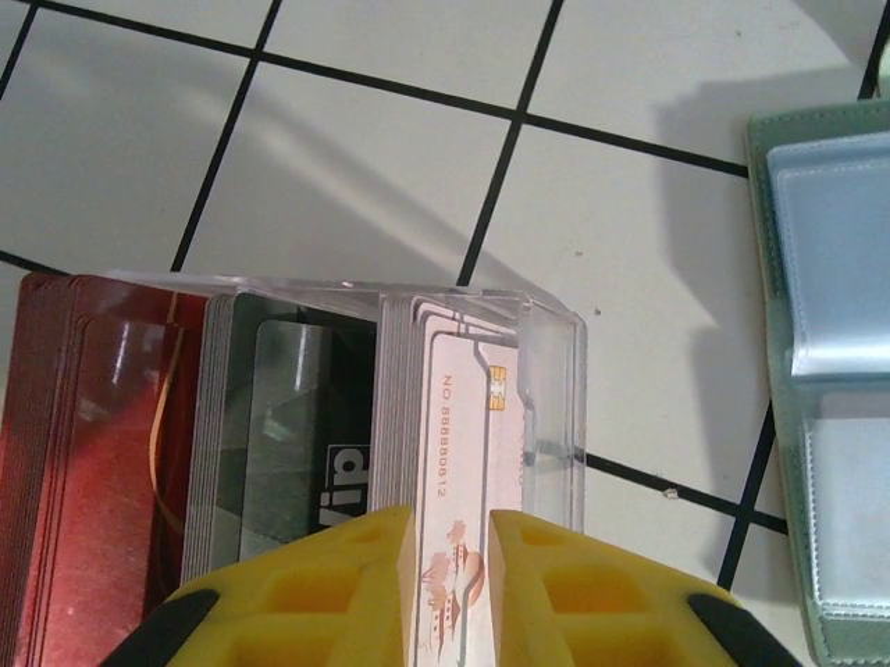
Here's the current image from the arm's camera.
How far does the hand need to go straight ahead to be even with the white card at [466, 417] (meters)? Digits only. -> 0.038
